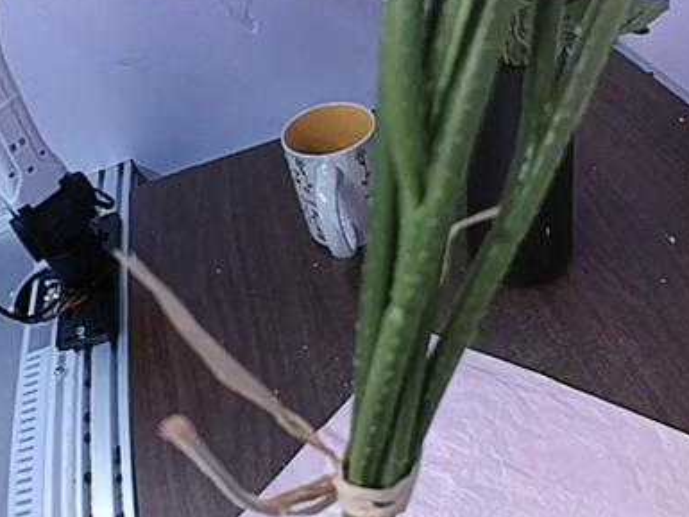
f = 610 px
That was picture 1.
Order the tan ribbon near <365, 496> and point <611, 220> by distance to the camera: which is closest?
The tan ribbon near <365, 496>
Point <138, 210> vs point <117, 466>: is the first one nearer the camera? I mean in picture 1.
No
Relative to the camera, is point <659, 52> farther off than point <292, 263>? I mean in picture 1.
Yes
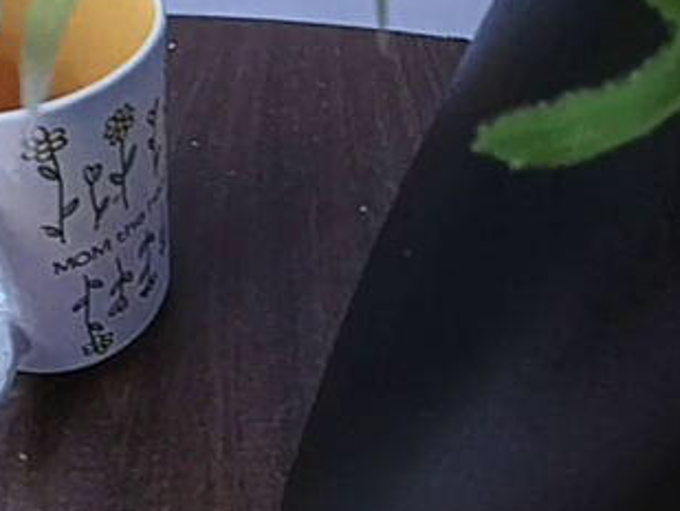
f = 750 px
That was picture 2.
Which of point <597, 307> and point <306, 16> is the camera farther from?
Point <306, 16>
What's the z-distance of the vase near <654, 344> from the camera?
Approximately 85 millimetres
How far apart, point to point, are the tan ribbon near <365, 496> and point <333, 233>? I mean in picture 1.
Approximately 482 millimetres
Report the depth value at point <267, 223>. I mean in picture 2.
Approximately 320 millimetres
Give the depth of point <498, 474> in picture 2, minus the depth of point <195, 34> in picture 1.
-585 millimetres
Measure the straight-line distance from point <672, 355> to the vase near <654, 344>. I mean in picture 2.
Approximately 3 millimetres
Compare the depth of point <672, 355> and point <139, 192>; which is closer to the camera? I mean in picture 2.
Point <672, 355>
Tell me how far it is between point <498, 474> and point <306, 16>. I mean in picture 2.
Approximately 383 millimetres
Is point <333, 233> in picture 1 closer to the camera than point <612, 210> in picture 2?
No
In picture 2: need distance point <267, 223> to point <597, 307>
Approximately 241 millimetres
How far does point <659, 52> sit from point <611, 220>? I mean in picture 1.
Approximately 336 millimetres
